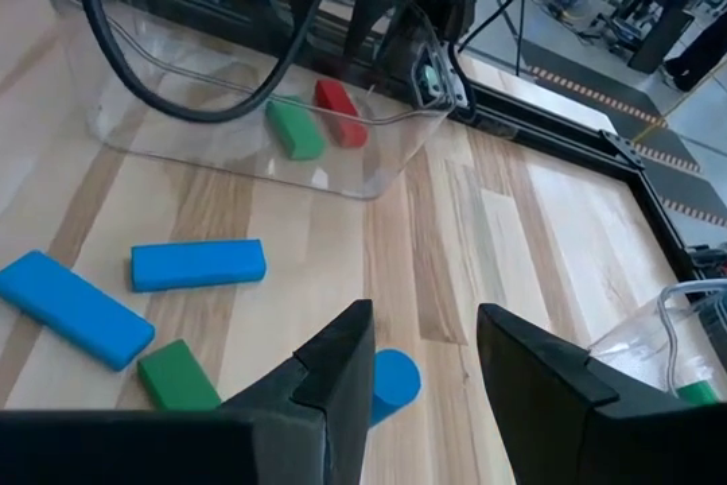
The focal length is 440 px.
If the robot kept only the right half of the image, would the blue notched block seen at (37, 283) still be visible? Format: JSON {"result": "no"}
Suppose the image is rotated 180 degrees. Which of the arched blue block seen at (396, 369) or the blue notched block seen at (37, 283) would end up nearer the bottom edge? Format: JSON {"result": "the blue notched block"}
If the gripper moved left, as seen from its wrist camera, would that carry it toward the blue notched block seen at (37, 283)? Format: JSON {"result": "yes"}
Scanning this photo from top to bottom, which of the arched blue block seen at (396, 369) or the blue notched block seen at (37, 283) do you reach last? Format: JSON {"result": "the arched blue block"}
